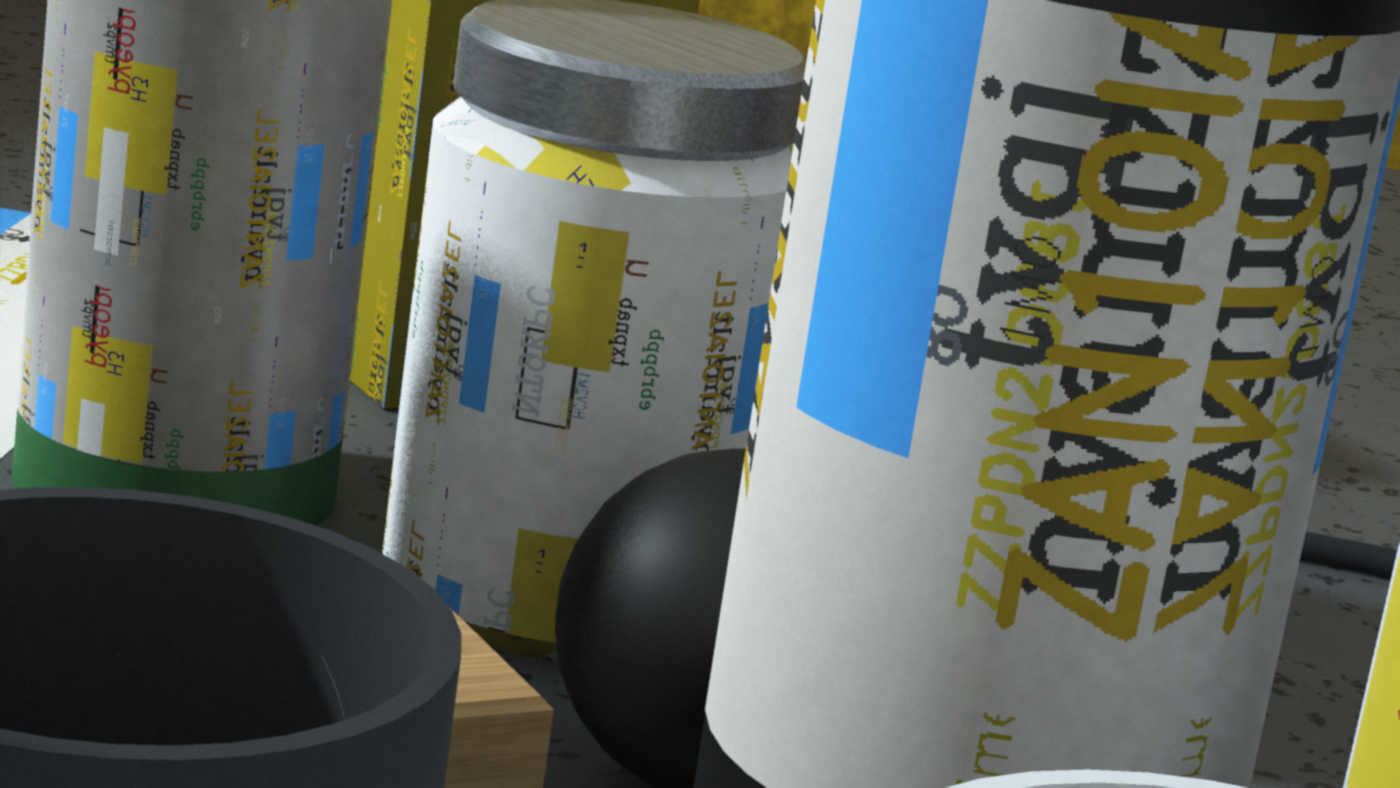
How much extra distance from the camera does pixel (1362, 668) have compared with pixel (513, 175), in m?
0.081
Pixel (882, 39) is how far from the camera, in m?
0.359
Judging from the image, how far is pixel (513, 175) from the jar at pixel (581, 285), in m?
0.022
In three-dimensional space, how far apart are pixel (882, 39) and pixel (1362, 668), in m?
0.258
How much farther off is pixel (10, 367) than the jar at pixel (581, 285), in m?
0.134
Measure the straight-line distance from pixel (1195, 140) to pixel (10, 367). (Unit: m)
0.348
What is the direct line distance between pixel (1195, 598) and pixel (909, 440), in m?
0.042
